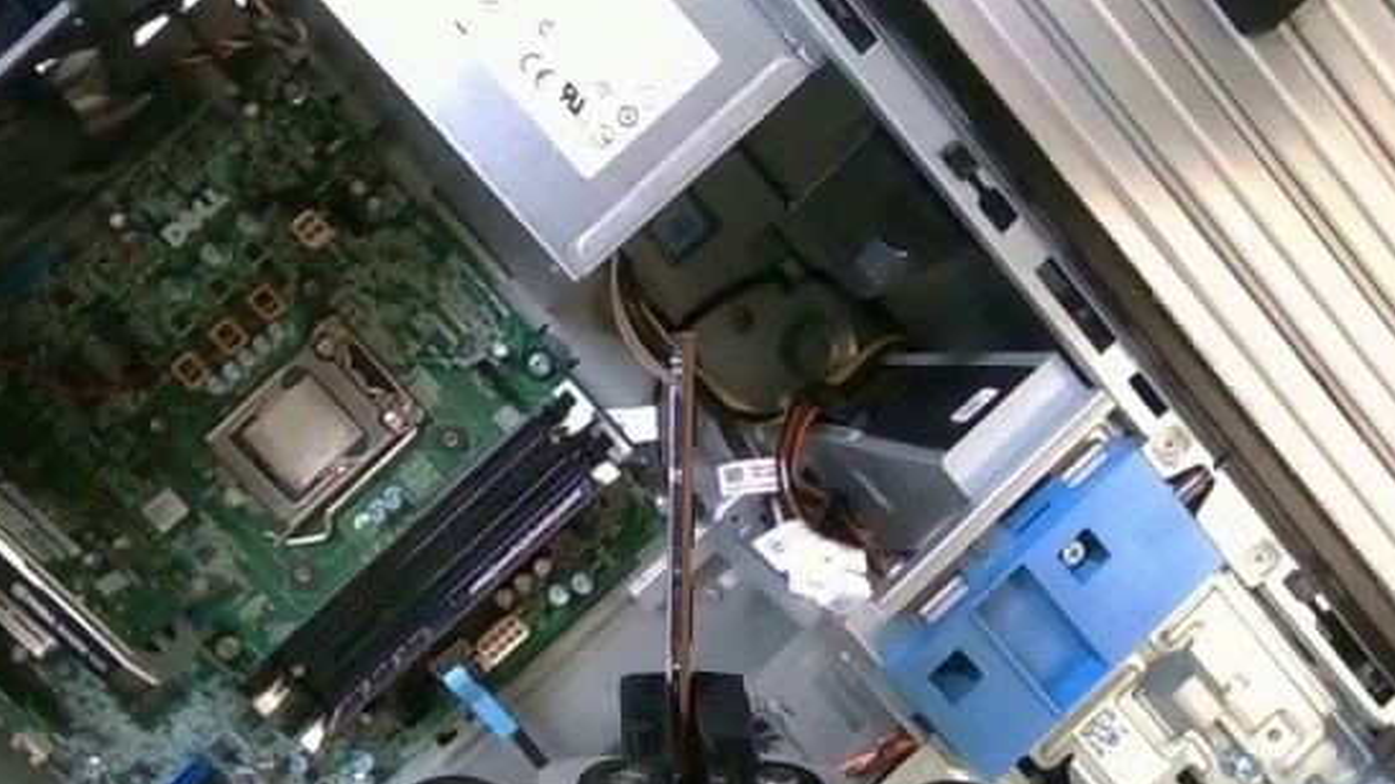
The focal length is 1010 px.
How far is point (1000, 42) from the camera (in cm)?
40.6
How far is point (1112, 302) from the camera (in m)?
0.241
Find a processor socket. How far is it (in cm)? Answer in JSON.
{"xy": [330, 420], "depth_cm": 37.0}
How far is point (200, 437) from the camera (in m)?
0.370
